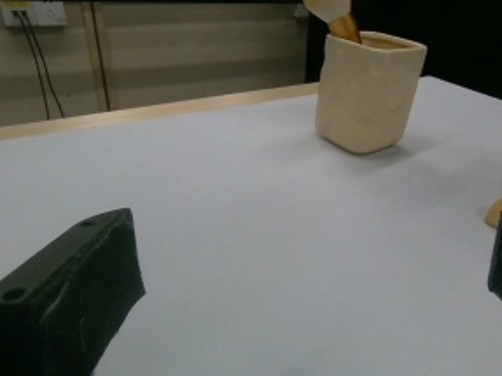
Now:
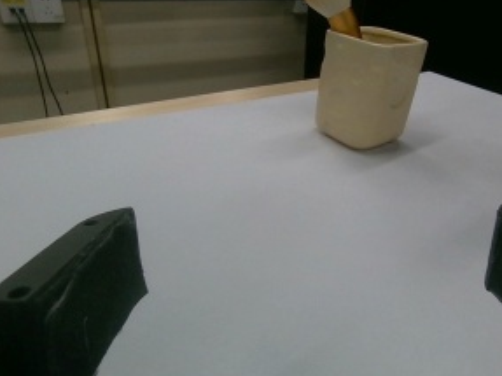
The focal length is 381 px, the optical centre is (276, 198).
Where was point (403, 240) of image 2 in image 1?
[401, 245]
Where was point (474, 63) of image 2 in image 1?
[475, 68]
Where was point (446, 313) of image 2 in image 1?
[444, 319]
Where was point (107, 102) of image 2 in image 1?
[108, 105]
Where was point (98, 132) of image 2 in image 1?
[98, 134]
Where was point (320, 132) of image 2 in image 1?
[320, 136]
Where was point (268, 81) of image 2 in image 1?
[269, 84]
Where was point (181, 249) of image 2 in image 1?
[178, 252]
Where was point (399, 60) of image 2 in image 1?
[398, 65]
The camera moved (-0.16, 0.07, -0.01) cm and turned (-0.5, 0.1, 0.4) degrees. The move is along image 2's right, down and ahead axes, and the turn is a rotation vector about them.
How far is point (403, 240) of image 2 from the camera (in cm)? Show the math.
In image 1: (401, 245)
Lens distortion: small
Without the rotation = (401, 245) rotated by (0.5, -0.1, -0.4) degrees = (400, 241)
Parallax in x = 400 - 403 = -3 px, too small to triangulate
Depth ≈ 28.4 cm
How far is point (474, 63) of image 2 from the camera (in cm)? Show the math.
In image 1: (475, 68)
Lens distortion: small
Without the rotation = (475, 68) rotated by (0.5, -0.1, -0.4) degrees = (474, 63)
Parallax in x = 474 - 474 = 0 px, too small to triangulate
Depth ≈ 104.8 cm
